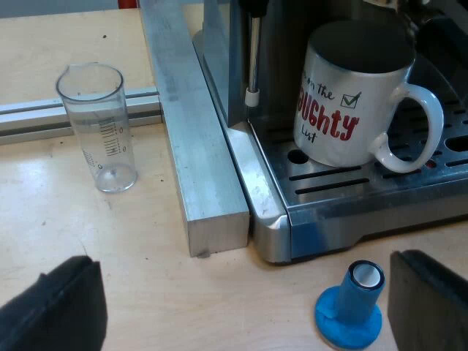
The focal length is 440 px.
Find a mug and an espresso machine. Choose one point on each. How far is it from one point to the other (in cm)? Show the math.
Mug: at (360, 61), depth ≈ 35.7 cm
Espresso machine: at (311, 208), depth ≈ 35.3 cm
Gap in the image plane ≈ 12.4 cm
Depth gap = 35.7 - 35.3 = 0.4 cm
Straight-line distance = √(gap in the image plane² + depth gap²) = √(12.4² + 0.4²) = 12.4 cm
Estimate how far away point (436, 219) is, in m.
0.391
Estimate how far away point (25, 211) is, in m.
0.414
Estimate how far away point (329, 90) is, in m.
0.329
